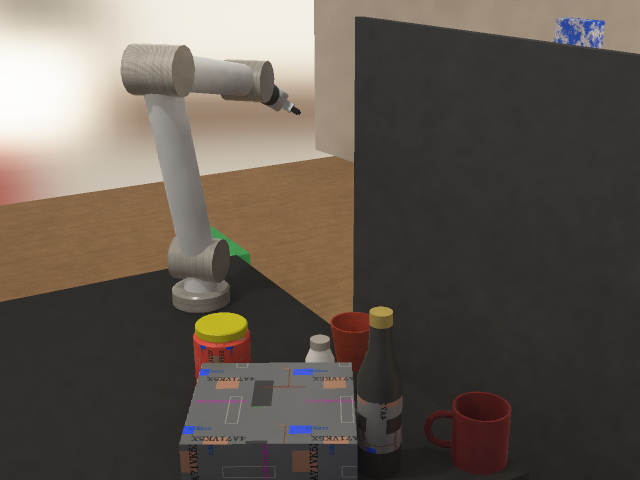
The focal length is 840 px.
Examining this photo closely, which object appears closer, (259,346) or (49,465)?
(49,465)

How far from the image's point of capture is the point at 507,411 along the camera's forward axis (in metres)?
1.13

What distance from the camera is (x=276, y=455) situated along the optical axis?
1.03 m

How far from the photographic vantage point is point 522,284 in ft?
5.09

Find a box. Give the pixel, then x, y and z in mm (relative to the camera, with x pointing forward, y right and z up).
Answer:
[271, 423], at (1071, -62, -235)

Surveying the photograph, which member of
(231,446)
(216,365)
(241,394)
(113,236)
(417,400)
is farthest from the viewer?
(113,236)

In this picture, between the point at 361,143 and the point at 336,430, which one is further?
the point at 361,143

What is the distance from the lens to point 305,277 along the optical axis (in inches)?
163.38

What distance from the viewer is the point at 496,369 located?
166.3 centimetres

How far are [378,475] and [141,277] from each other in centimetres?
84.5

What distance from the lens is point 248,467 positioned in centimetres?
104.0

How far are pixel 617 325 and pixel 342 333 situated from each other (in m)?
0.45

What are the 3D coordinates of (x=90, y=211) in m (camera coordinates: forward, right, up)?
(5.184, -1.425, 0.177)

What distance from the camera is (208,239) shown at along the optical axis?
1578 millimetres

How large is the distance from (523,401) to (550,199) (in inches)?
16.25

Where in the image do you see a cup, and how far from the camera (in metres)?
(351, 341), 1.356 metres

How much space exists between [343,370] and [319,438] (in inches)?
6.95

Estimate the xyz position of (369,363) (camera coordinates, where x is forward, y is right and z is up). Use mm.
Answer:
(1068, 63, -158)

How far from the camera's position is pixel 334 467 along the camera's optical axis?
40.94 inches
